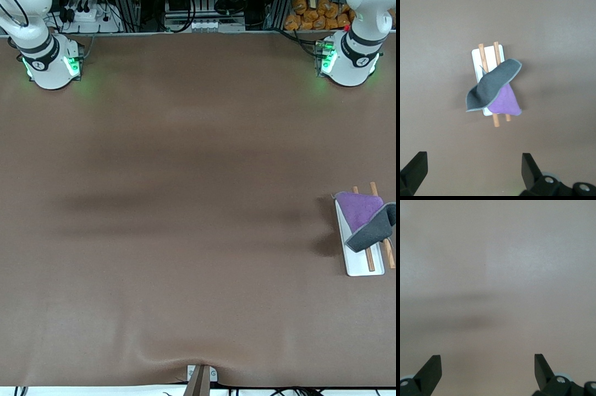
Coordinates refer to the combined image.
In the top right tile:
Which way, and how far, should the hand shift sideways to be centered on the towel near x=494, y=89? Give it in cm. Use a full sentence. To line the gripper up with the towel near x=494, y=89, it needs to move 3.5 centimetres to the right.
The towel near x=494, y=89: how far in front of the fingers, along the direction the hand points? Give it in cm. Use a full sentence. The forward offset of the towel near x=494, y=89 from the gripper's fingertips along the gripper's axis is 28.7 centimetres.
